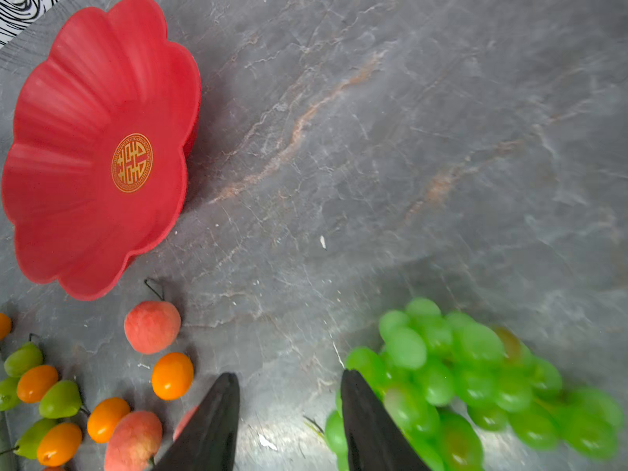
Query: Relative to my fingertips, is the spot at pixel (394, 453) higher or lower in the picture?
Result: Lower
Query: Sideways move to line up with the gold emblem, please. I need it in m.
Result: Left: 0.168m
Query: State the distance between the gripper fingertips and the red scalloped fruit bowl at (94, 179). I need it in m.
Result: 0.323m
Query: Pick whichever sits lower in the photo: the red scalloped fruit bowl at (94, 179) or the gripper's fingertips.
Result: The gripper's fingertips
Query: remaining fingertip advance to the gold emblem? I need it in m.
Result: 0.223m
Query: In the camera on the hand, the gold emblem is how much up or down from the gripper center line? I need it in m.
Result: Up: 0.034m
